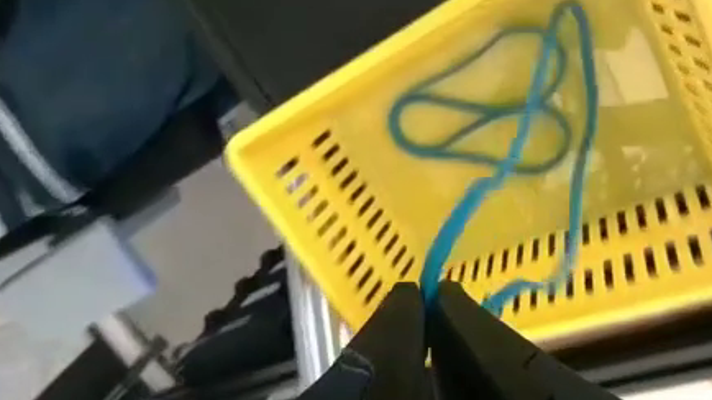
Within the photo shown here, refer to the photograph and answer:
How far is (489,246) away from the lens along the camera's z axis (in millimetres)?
244

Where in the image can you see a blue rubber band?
(492, 100)

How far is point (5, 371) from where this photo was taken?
1695mm

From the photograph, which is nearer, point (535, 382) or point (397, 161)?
point (535, 382)

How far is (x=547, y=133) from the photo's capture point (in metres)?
0.21

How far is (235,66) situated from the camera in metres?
0.26

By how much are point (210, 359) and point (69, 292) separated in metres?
0.37

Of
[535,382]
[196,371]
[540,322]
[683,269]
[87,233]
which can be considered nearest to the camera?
[535,382]

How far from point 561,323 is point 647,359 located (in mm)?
63

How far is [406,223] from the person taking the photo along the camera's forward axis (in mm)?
256

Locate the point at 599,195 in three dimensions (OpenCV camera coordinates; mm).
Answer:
(100, -2, 213)

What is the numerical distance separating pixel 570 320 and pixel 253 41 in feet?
0.61

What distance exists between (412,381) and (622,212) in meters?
0.18

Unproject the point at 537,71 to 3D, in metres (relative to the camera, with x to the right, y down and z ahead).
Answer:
(0.069, -0.049, 0.202)

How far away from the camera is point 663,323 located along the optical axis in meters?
0.23

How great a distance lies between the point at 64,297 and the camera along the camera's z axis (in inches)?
26.41

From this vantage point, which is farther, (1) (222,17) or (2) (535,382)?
(1) (222,17)

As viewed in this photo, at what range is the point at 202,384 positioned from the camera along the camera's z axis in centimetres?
39.2
